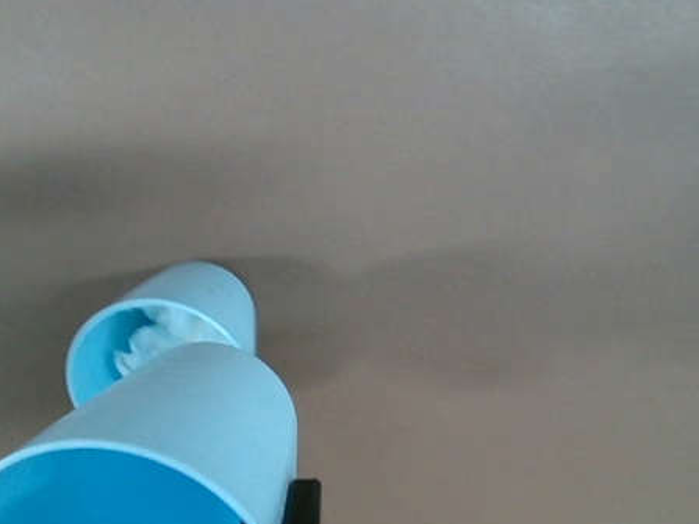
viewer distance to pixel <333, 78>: 29 centimeters
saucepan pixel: no saucepan visible
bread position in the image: no bread visible
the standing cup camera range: 26 centimeters
